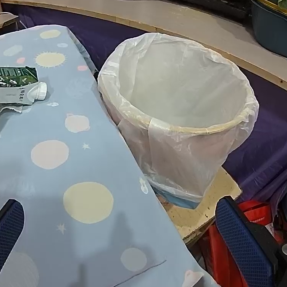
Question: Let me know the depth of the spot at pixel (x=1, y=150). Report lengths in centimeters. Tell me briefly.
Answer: Estimated at 27.3 cm.

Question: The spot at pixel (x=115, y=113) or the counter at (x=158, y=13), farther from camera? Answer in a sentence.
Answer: It's the counter at (x=158, y=13).

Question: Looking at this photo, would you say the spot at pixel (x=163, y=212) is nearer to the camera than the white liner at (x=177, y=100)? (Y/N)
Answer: Y.

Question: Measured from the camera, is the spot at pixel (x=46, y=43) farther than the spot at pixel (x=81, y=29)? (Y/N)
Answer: N.

